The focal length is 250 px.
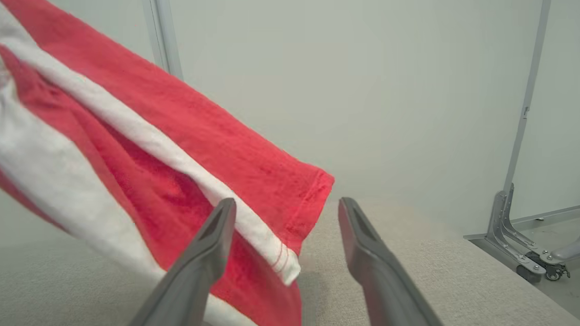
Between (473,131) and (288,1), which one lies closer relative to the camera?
(288,1)

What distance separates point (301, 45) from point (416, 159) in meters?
0.471

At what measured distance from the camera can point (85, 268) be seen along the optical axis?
323 mm

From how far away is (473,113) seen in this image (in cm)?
73.2

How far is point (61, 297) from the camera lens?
27.1 centimetres

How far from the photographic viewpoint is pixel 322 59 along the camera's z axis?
690 millimetres

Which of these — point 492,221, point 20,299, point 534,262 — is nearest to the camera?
point 20,299

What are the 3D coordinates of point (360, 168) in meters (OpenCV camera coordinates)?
(0.215, 0.019, 0.783)

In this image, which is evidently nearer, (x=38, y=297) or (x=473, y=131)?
(x=38, y=297)

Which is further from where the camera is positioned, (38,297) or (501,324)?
(38,297)

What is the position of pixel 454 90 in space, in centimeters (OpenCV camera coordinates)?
(45.1, -19.9, 71.5)

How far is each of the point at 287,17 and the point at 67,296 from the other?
0.695 m

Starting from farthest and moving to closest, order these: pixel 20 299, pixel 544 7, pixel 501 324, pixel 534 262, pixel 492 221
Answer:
1. pixel 492 221
2. pixel 534 262
3. pixel 544 7
4. pixel 20 299
5. pixel 501 324

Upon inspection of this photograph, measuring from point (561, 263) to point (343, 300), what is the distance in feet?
2.845

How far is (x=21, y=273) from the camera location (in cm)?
31.9

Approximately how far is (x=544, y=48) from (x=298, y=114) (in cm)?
68.9

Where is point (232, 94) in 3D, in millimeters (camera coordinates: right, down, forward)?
(-156, -184, 687)

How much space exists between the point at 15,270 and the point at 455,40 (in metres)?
1.019

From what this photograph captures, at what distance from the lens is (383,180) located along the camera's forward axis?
0.797 metres

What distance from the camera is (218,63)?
664mm

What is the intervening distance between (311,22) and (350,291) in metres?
0.634

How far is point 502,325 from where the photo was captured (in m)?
0.222

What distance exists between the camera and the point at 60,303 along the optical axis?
26.0 centimetres
